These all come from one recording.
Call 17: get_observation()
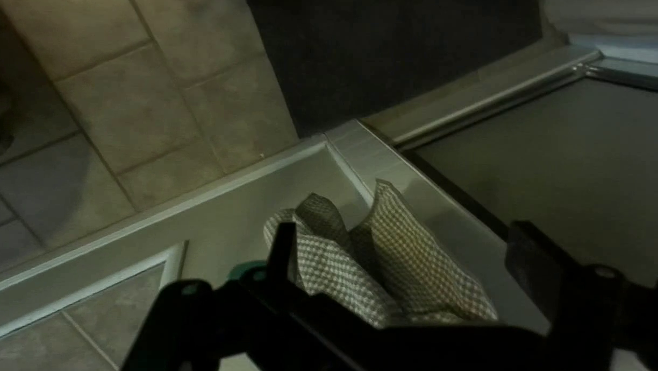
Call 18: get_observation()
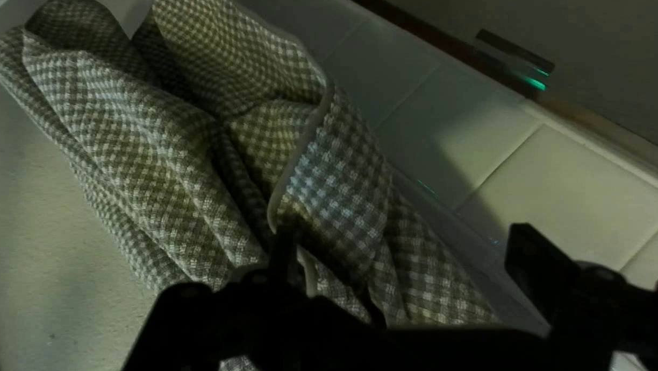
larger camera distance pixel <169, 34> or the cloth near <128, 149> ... pixel <169, 34>
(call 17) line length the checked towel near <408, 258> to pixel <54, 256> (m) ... 1.2
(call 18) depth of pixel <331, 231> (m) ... 0.2
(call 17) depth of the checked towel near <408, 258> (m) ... 0.5
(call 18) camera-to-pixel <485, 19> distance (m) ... 0.5
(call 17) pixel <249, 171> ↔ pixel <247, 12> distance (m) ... 0.5
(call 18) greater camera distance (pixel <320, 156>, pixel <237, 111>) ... pixel <237, 111>
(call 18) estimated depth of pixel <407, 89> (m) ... 0.4
